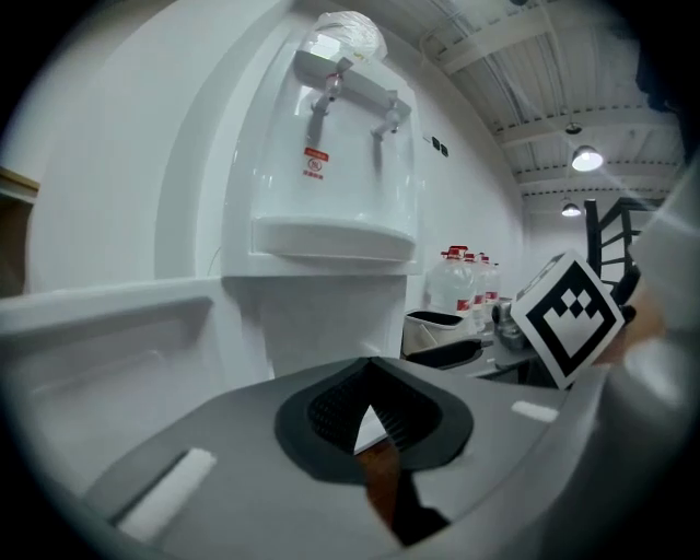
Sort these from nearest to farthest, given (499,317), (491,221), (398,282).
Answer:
1. (499,317)
2. (398,282)
3. (491,221)

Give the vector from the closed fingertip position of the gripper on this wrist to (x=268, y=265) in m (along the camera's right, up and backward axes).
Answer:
(-0.091, 0.066, -0.041)

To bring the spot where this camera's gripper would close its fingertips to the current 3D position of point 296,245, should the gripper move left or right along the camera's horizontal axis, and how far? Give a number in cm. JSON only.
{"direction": "left", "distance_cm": 6.4}

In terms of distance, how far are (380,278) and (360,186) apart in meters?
0.157

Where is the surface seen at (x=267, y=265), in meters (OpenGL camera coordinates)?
(-0.084, 0.013, -0.150)

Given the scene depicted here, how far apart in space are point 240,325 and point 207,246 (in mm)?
462

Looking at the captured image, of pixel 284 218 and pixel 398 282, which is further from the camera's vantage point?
pixel 398 282

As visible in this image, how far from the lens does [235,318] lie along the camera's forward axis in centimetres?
15.5

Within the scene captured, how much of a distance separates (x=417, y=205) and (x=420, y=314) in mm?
619

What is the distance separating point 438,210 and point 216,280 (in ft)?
4.121

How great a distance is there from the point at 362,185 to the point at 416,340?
64.1cm

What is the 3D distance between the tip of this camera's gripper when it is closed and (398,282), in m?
0.227

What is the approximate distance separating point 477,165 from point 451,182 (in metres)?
0.913

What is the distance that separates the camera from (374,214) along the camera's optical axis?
0.818ft

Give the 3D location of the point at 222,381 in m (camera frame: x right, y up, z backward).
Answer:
(-0.147, -0.116, -0.138)

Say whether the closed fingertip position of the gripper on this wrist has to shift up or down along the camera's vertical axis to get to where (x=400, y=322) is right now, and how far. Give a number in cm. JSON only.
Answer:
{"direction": "down", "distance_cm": 4.0}

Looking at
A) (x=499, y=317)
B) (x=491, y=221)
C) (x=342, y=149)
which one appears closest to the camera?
(x=499, y=317)

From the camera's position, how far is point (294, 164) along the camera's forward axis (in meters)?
0.178

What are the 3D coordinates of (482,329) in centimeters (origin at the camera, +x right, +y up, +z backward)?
(97.1, -38.8, -102.0)

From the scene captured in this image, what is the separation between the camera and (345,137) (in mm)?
211

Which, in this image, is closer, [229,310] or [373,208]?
[229,310]

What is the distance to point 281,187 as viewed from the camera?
17.4 centimetres

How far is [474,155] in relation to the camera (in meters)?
1.396

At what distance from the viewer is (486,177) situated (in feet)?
5.248

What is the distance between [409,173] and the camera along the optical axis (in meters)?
0.267

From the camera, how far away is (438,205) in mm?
1035

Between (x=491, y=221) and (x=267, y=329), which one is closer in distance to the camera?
(x=267, y=329)
